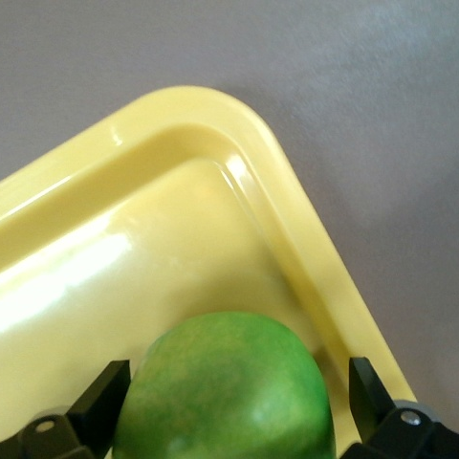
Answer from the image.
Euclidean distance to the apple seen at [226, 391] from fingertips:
2.2 inches
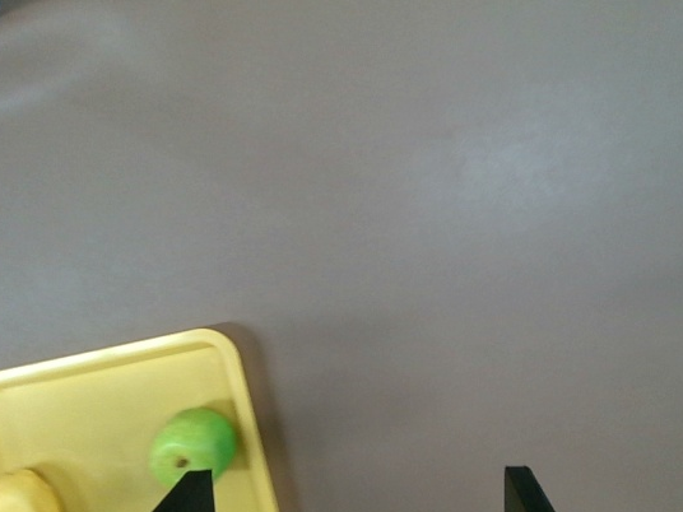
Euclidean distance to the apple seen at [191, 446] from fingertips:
14.4 inches
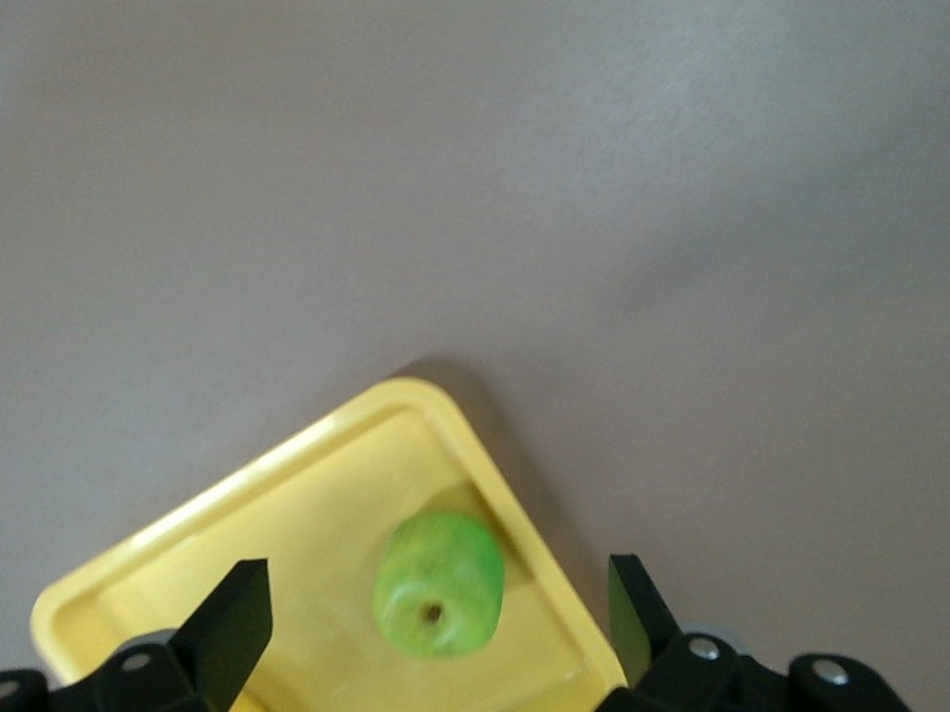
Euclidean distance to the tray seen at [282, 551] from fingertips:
10.0 inches
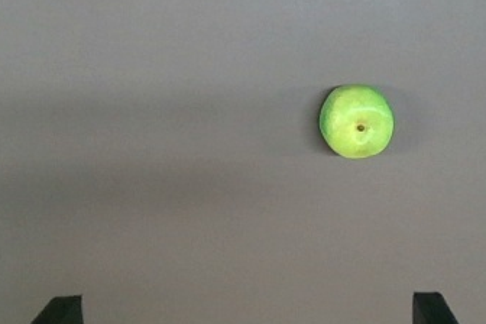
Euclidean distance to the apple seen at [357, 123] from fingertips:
17.3 inches
